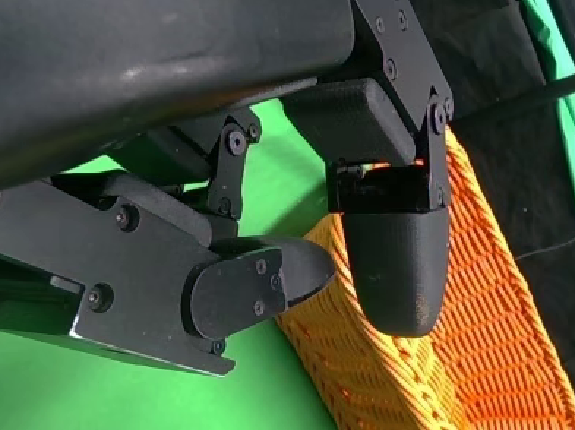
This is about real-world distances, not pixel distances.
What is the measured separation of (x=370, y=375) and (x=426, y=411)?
0.127ft

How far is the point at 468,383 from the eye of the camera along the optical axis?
1.452 feet

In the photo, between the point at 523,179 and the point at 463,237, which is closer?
the point at 463,237

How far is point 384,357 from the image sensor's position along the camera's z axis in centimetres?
25.8

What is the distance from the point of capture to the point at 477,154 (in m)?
0.861

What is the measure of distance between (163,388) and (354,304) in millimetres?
92

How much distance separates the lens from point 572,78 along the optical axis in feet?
2.407

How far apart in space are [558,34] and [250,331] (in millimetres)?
757

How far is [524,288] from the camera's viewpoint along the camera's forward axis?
0.422 meters

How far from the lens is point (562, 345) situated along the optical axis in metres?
0.933

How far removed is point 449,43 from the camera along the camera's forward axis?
0.811 m

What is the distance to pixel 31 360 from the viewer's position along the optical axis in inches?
8.92

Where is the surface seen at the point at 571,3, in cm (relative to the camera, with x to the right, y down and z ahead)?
(54.5, -41.0, 104.5)

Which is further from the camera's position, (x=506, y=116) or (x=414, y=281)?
(x=506, y=116)

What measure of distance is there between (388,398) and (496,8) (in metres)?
0.649

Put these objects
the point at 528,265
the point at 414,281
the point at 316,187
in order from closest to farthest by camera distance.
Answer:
1. the point at 414,281
2. the point at 316,187
3. the point at 528,265

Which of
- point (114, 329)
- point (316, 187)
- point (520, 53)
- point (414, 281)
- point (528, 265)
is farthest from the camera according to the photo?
point (528, 265)

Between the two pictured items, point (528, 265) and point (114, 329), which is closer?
point (114, 329)

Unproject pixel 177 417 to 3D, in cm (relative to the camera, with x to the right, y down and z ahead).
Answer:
(-4.8, 9.0, 26.4)

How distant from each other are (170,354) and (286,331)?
0.230m

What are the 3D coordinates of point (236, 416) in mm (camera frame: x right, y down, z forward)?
(-25, 99, 287)

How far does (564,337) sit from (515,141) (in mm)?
359

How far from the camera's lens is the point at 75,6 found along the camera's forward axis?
0.203 feet
